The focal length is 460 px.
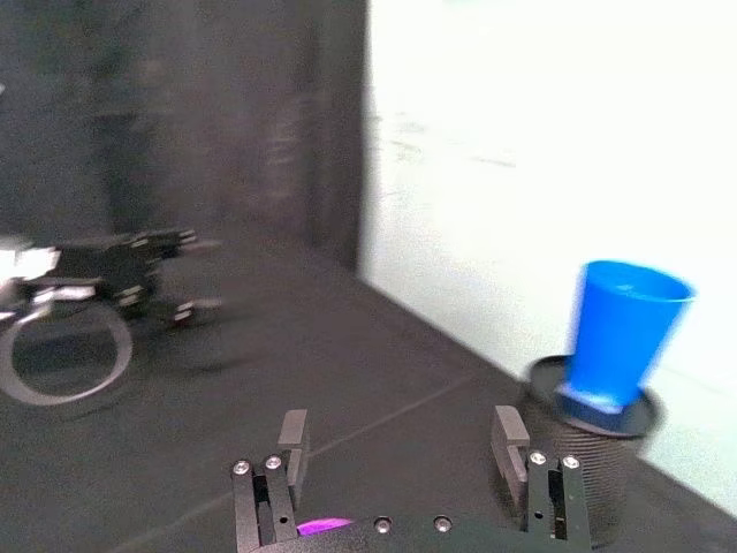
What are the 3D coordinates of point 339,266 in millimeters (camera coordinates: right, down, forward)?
(-44, -17, 709)

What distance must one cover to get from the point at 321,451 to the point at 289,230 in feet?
2.09

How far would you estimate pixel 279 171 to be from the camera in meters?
0.89

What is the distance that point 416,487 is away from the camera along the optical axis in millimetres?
336

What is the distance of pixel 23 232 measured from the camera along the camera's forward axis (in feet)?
2.26

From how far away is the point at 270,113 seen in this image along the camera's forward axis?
0.83 m

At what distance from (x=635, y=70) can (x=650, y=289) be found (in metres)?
0.41

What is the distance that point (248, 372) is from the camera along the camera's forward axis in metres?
0.45

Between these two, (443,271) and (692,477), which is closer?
(692,477)

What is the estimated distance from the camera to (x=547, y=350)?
753 millimetres

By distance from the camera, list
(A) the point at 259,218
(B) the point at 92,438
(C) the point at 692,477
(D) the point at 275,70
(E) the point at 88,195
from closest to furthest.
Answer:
1. (B) the point at 92,438
2. (C) the point at 692,477
3. (E) the point at 88,195
4. (D) the point at 275,70
5. (A) the point at 259,218

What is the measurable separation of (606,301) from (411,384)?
0.751ft

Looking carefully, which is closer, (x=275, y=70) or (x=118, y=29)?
(x=118, y=29)

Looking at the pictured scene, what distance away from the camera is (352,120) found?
921 millimetres

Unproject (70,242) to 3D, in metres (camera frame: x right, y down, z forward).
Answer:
(-0.479, -0.056, 0.725)

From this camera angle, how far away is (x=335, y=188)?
94.4 centimetres

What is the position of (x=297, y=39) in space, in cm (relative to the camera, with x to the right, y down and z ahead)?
(-12.4, -42.1, 79.7)

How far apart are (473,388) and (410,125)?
0.65 metres

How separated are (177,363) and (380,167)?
719mm

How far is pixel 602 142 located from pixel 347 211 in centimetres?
52.1

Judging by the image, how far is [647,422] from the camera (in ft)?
0.90

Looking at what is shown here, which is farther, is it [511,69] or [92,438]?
[511,69]

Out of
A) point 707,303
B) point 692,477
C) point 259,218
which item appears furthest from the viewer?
point 259,218
